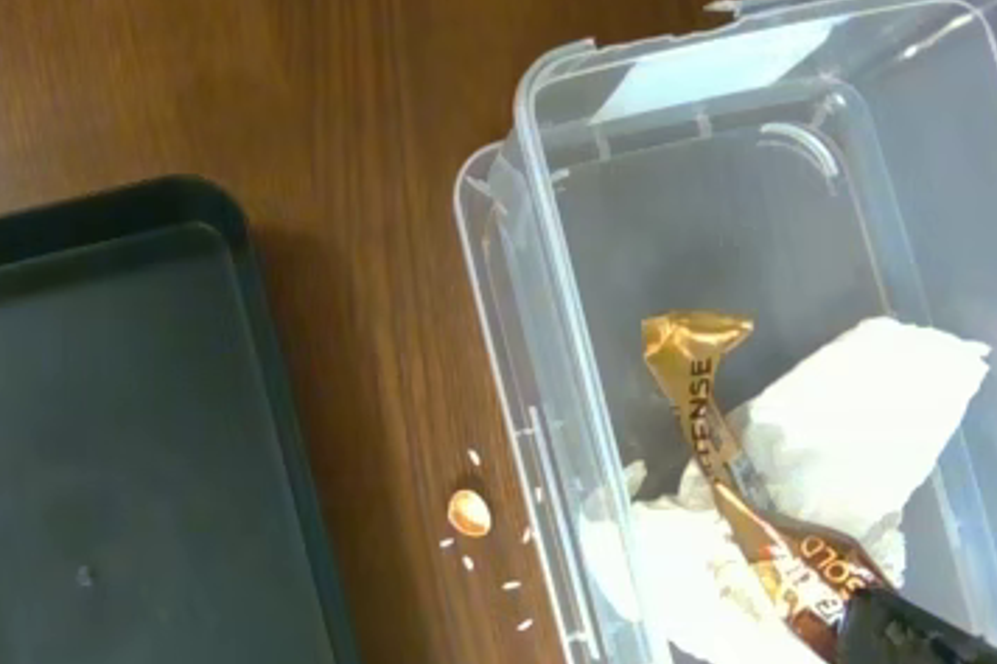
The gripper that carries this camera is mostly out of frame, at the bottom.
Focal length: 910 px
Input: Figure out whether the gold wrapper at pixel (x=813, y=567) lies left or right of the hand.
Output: right
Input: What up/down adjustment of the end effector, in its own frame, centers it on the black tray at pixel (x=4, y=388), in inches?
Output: 4.2 down
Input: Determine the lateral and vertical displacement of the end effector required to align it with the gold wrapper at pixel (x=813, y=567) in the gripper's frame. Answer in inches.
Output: 6.0 to the right and 6.2 down
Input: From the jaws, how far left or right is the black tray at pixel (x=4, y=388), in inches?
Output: 6.1 to the left
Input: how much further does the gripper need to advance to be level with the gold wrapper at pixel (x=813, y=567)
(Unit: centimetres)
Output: 19.1
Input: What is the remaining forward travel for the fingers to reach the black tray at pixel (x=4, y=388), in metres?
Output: 0.234
